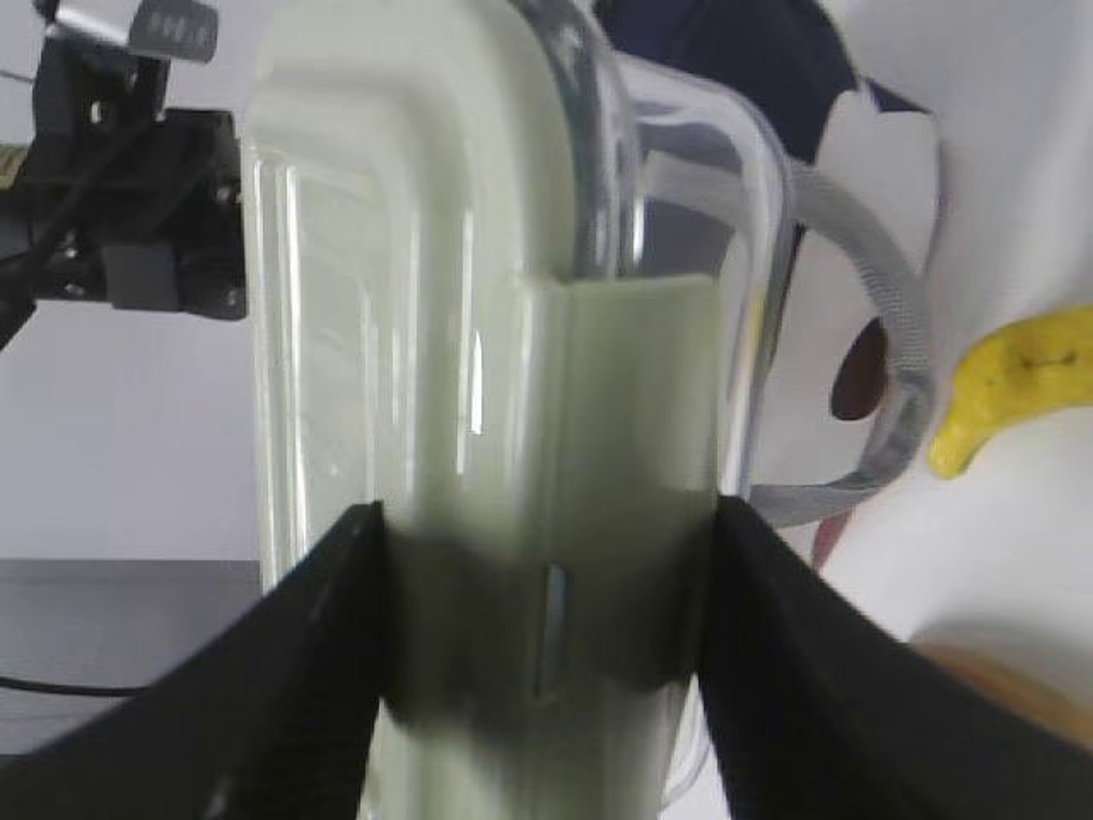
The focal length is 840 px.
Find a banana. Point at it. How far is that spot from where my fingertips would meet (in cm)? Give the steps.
Where the fingertips would meet: at (542, 554), depth ≈ 12.1 cm
Banana: at (1030, 368), depth ≈ 31.5 cm
Ahead = object depth - fingertip depth = 31.5 - 12.1 = 19.4 cm
Right of the fingertips ≈ 18.0 cm
Down from the fingertips ≈ -3.0 cm
Straight-line distance = √(ahead² + right² + down²) = √(19.4² + 18.0² + (-3.0)²) = 26.6 cm
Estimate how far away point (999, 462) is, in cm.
33.8
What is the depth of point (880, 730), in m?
0.066
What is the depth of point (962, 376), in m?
0.337
